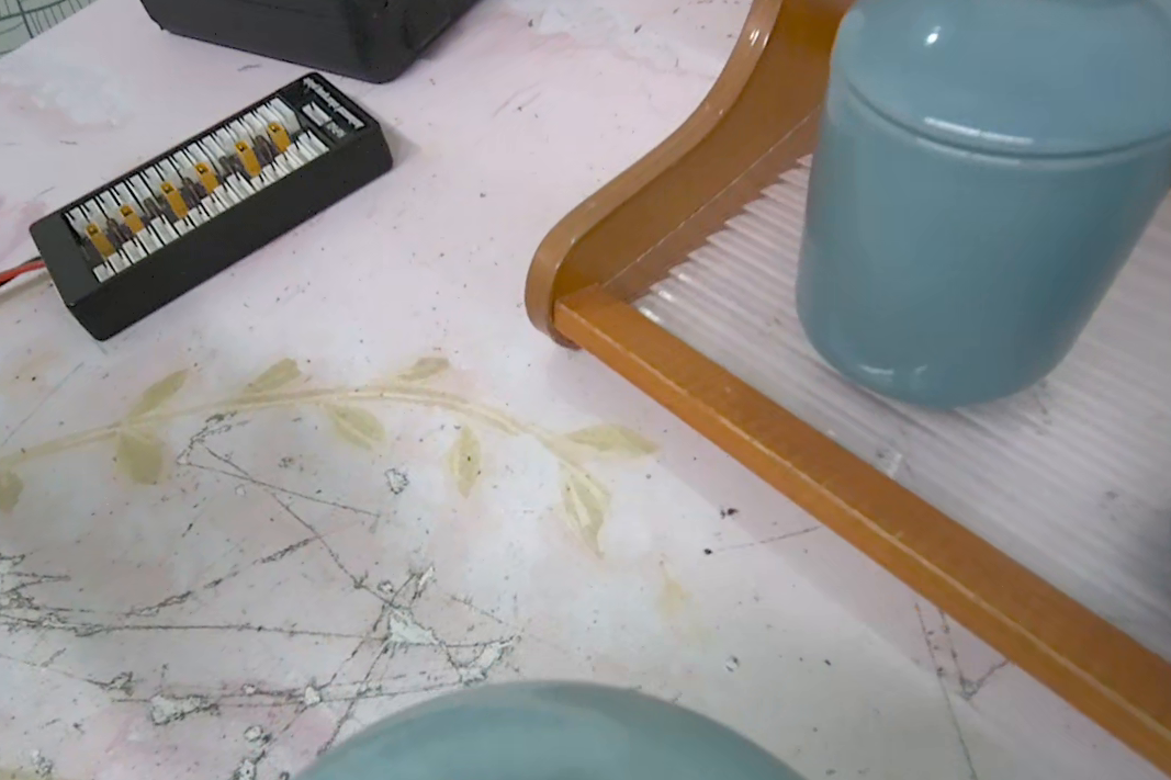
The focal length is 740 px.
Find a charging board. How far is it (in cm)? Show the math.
Pixel: (212, 196)
Endpoints: (58, 288), (362, 111)
Size in the image = √((362 - 58)² + (288 - 111)²) = 352 px
Real size ≈ 14.1 cm
Depth = focal length · real size / size in the image = 740 · 14.1 / 352 = 29.6 cm
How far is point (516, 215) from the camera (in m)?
0.299
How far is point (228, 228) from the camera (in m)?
0.300
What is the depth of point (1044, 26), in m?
0.141
